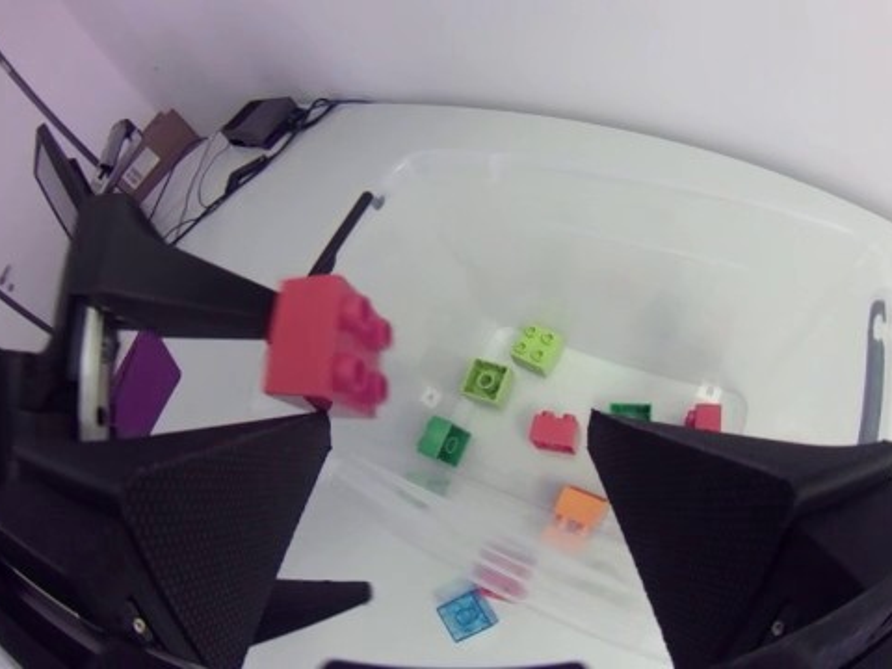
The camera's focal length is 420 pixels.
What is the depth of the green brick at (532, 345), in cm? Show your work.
True size ~ 3.5 cm
Opposite edges: (518, 338), (558, 358)
Apparent size = sqrt((558 - 518)**2 + (358 - 338)**2) = 45 px
Distance from the camera = focal length * true size / apparent size = 420 * 3.5 / 45 = 32.7 cm
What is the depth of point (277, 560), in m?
0.070
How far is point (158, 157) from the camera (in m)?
1.580
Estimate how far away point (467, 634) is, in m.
0.234
